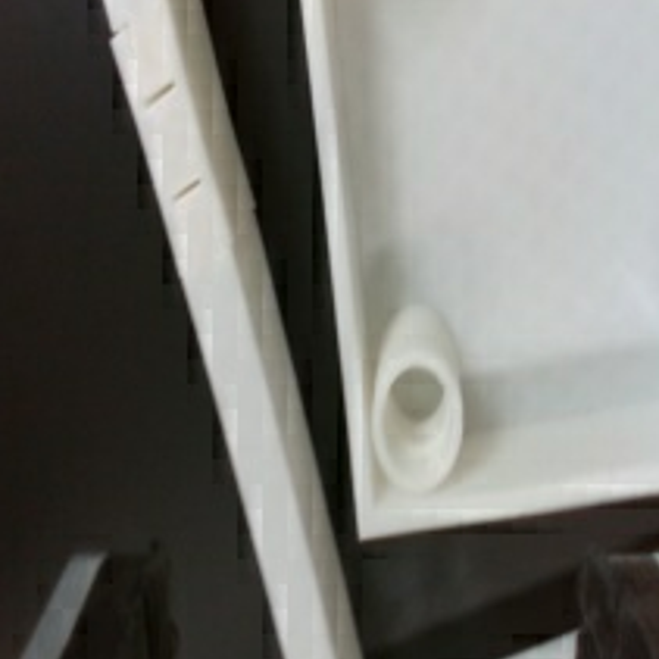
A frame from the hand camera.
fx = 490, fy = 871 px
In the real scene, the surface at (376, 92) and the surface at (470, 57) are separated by 34 mm, point to point.
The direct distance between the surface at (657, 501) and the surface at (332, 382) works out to 135 mm.
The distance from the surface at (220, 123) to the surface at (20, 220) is 97 mm.
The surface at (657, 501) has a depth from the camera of 198 mm.
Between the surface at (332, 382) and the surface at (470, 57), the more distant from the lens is the surface at (332, 382).
